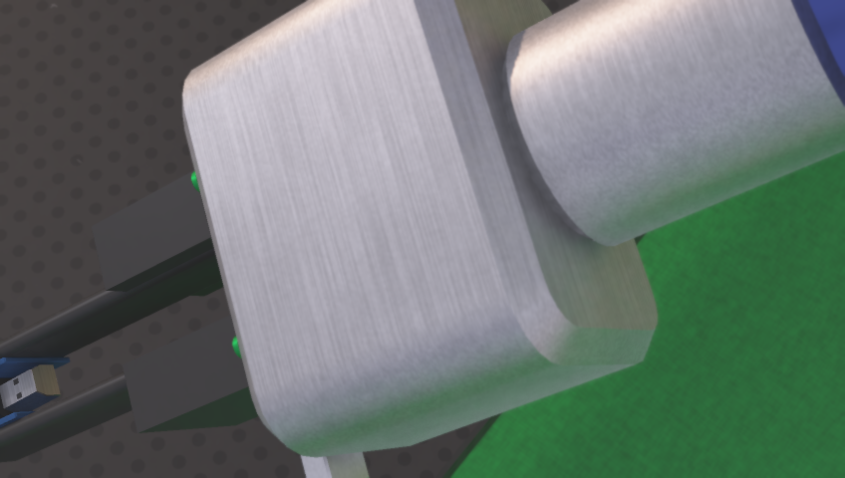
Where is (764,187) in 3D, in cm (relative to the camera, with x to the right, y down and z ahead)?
(41.8, -6.3, 147.5)

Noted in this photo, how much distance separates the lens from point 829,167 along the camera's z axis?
1485 mm

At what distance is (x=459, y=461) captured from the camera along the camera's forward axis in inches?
19.04

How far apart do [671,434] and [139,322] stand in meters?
0.975

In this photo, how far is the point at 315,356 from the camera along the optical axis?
0.210 metres

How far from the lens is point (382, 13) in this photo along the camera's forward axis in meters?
0.208

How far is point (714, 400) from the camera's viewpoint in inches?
54.13

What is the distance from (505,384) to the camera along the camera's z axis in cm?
20.3

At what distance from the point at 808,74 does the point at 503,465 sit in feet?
3.933

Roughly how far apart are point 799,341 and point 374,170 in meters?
1.282

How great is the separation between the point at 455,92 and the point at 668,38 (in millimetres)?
36

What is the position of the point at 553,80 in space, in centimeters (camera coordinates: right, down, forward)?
(2.2, -2.6, 19.9)

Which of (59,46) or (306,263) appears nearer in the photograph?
(306,263)

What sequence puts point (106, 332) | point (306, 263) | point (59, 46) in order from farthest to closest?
point (59, 46) → point (106, 332) → point (306, 263)

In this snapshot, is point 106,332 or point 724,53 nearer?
point 724,53

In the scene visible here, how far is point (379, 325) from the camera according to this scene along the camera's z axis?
0.667ft

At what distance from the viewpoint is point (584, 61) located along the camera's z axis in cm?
19.7

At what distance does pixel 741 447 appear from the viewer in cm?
135.5

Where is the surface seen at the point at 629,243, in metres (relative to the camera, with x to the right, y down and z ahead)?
(0.040, 0.001, 0.234)

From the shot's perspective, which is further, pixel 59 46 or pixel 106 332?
pixel 59 46

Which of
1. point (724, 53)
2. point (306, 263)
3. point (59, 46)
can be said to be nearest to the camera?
point (724, 53)

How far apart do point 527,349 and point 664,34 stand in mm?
54
